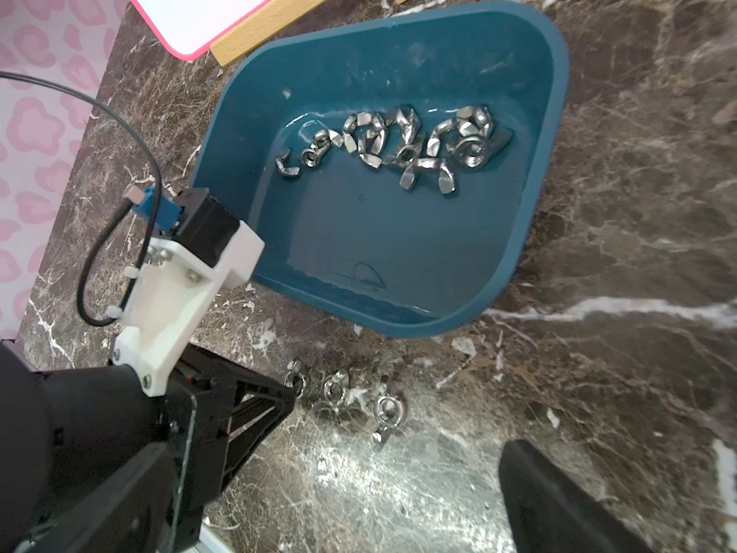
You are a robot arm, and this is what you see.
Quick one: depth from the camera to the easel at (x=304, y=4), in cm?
26.8 centimetres.

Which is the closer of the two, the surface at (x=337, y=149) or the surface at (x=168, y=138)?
The surface at (x=337, y=149).

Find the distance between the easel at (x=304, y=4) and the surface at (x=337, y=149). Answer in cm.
11.1 centimetres.

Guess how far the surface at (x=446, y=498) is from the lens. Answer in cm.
19.9 centimetres.

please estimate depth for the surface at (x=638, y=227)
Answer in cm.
19.0 centimetres.

